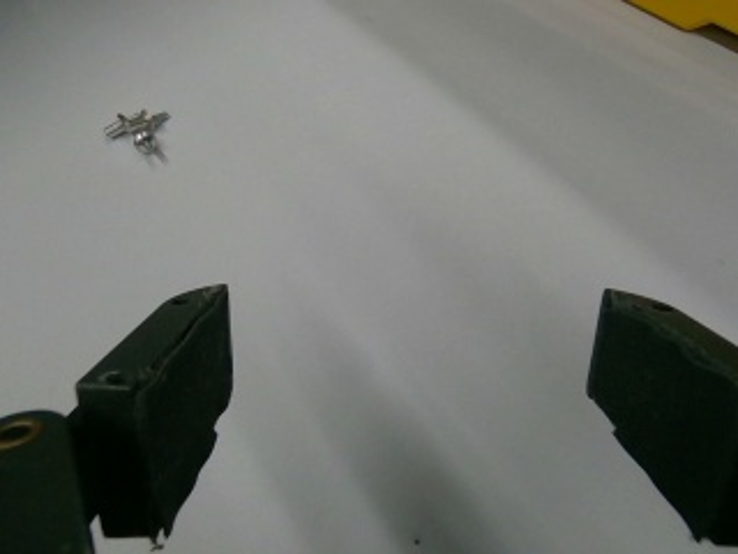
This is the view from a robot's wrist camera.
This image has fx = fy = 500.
### Camera-to-spot at pixel (x=5, y=146) range? Answer in meters. A rough figure will do.
0.23 m

### Tell me the distance from the viewpoint to the spot at pixel (x=612, y=301). Answer in meters. A rough figure will do.
0.09 m

### Give the depth of the spot at pixel (x=600, y=171) relative to the camera. Answer in meters. A rough figure will do.
0.19 m

### Work out how much farther the spot at pixel (x=291, y=190) lies from the camera than the spot at pixel (x=296, y=455) does. Answer in meters. A rough figure will do.
0.05 m

### Range to the spot at pixel (x=658, y=75)? Answer in meters. A rough figure will do.
0.21 m

